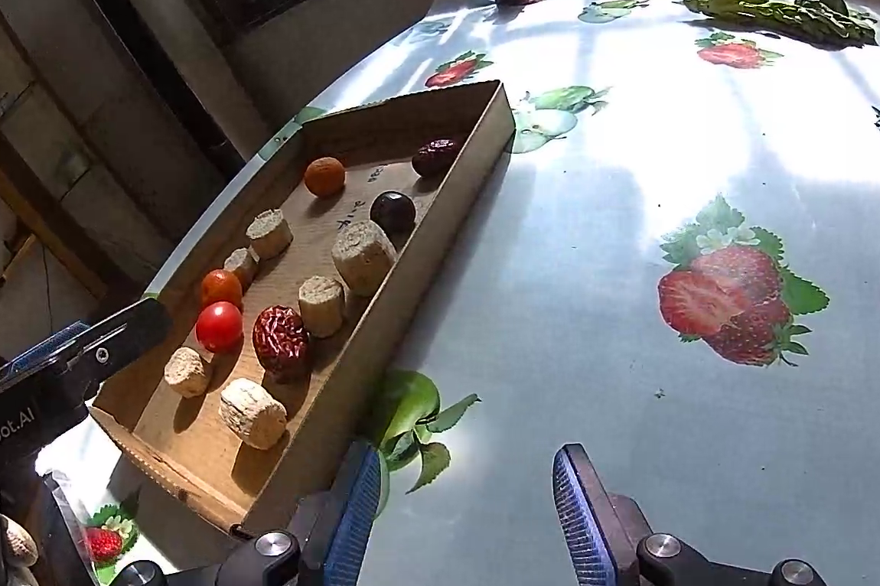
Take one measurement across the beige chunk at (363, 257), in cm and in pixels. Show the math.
Real span ≈ 2.9 cm
Endpoints: (340, 273), (389, 241)
Span in the image = √((389 - 340)² + (273 - 241)²) = 59 px
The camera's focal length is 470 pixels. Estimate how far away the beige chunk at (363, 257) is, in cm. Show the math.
Depth = focal length × real span / span in the image = 470 × 2.9 / 59 = 23.1 cm
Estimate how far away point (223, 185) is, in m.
1.810
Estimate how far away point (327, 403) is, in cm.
17.1
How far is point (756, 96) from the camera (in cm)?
23.6
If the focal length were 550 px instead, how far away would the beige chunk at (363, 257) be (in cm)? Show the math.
Depth = focal length × real span / span in the image = 550 × 2.9 / 59 = 27.0 cm
